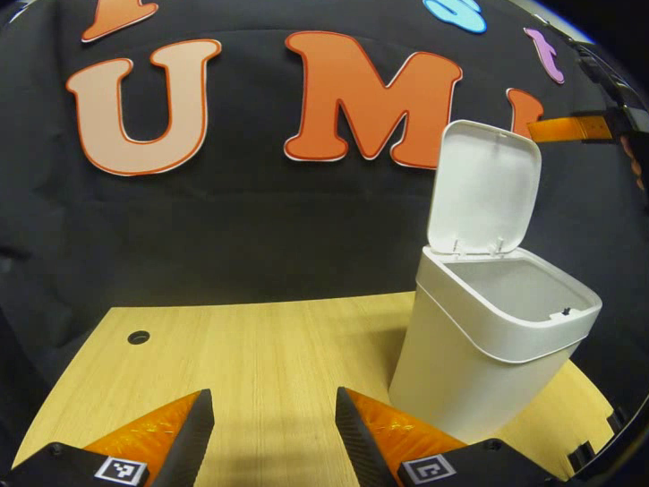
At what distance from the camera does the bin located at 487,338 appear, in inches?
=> 8.3 inches
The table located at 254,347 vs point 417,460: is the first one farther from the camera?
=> yes
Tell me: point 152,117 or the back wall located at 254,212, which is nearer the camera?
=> point 152,117
